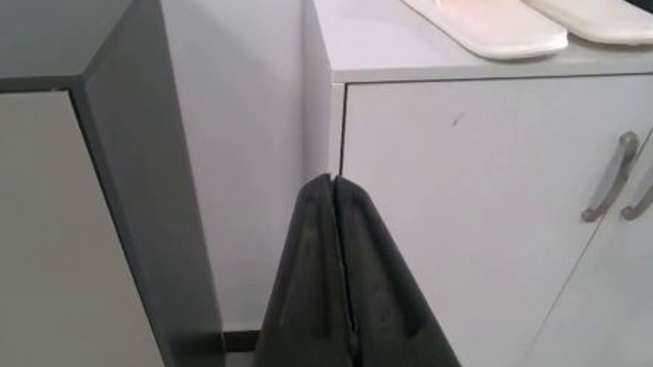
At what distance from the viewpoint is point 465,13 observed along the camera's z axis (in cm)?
37.3

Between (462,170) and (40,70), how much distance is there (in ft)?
1.045

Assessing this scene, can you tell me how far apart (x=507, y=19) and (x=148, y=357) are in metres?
0.475

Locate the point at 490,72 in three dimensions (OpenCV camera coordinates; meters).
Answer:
(0.112, -0.076, 0.346)

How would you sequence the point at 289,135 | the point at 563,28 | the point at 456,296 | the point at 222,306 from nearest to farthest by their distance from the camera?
the point at 563,28
the point at 456,296
the point at 289,135
the point at 222,306

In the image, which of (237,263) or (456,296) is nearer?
(456,296)

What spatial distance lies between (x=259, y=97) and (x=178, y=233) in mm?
203

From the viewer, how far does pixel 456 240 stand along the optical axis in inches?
17.21

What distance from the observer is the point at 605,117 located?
380 millimetres

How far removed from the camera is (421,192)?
0.400 metres

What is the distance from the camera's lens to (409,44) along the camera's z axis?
0.368m

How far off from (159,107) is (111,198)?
17.8cm

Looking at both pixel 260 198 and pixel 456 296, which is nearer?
pixel 456 296

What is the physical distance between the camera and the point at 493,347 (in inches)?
21.67

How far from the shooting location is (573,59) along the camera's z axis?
35.5 cm

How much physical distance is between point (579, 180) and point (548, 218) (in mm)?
42

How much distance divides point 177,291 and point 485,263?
350mm

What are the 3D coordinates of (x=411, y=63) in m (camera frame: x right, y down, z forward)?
(0.057, -0.082, 0.340)

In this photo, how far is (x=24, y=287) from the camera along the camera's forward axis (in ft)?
1.404

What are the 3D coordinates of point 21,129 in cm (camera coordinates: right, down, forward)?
(-21.9, -3.9, 33.1)

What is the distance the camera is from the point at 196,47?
1.918ft

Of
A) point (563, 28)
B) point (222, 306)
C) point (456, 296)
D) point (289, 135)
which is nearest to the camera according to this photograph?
point (563, 28)

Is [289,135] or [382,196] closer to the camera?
[382,196]
